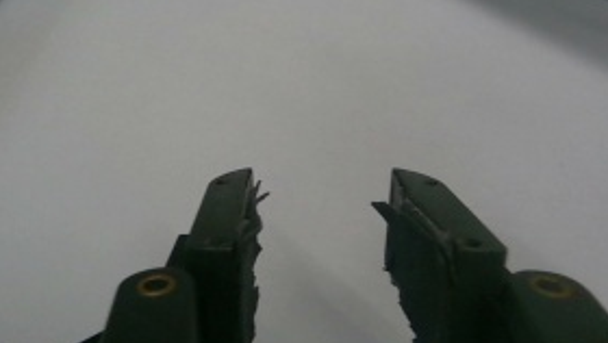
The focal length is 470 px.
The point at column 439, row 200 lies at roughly 4 inches from the camera.
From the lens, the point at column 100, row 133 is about 7 inches away.
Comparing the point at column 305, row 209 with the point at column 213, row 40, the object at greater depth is the point at column 213, row 40.
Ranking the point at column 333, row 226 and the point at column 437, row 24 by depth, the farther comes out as the point at column 437, row 24.
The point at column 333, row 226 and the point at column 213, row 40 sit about 4 inches from each other.
